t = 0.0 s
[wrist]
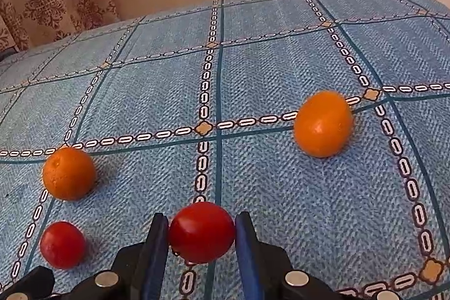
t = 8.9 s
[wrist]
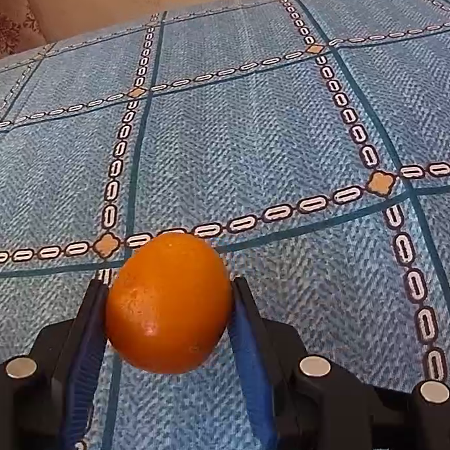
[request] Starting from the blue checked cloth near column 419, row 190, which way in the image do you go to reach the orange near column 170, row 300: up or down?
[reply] down
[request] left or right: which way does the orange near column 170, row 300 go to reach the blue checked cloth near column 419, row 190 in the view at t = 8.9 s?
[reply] right
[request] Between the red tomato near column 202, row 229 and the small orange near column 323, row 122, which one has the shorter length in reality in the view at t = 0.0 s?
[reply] the red tomato
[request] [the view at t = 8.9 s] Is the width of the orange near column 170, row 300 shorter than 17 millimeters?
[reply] no
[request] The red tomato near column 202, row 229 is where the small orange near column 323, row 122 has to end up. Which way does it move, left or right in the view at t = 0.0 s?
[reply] left
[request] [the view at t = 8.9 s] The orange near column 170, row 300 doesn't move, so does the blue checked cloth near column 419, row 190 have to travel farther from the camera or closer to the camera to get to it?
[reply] closer
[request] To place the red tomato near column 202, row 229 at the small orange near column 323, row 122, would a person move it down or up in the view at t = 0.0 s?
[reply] up
